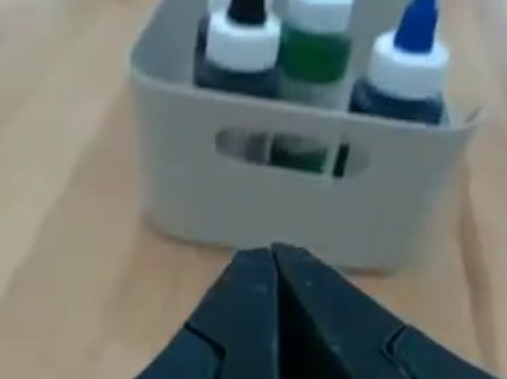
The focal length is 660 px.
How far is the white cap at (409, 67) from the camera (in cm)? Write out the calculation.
Actual span ≈ 2.7 cm
Endpoints: (370, 58), (443, 76)
Span in the image = √((443 − 370)² + (76 − 58)²) = 75 px
Distance from the camera = focal length × actual span ÷ span in the image = 660 × 2.7 ÷ 75 = 23.8 cm
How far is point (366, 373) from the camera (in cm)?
6.4
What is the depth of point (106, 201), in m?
0.32
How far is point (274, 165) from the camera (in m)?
0.27
